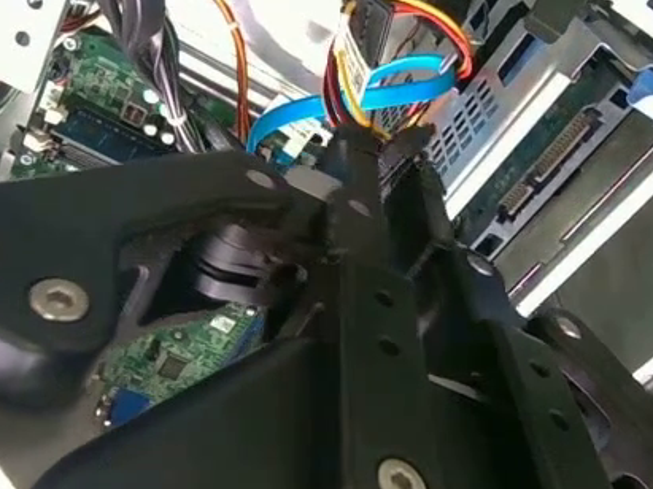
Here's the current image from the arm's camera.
Input: Which is farther from the spot the photo was taken from, the point at (615, 435) or the point at (626, 165)? Use a full sentence.
Output: Between the point at (615, 435) and the point at (626, 165), the more distant from the lens is the point at (626, 165).
Input: The point at (612, 475) is it farther from camera than the point at (409, 178)?
Output: No
Input: Can you measure the point at (612, 475) to the point at (626, 165)? Use a full sentence.
Output: The point at (626, 165) lies at a distance from the point at (612, 475) of about 99mm.
Input: Could you check if the point at (539, 373) is closer to the camera than 200mm?
Output: Yes
Input: Find the distance between the point at (397, 397) and the point at (615, 435). Use a full sentence.
Output: The point at (615, 435) lies at a distance from the point at (397, 397) of about 48mm.
Input: Could you tell me how far apart the point at (409, 178) and the point at (59, 397) really are? Use a full sentence.
Output: A string stretched from the point at (409, 178) to the point at (59, 397) would measure 98mm.
Input: For this image, determine the depth of the point at (397, 397). Use a full sentence.
Output: From the look of it, the point at (397, 397) is 74mm from the camera.
Input: Less than 200mm between the lens and the point at (59, 397)?
Output: Yes
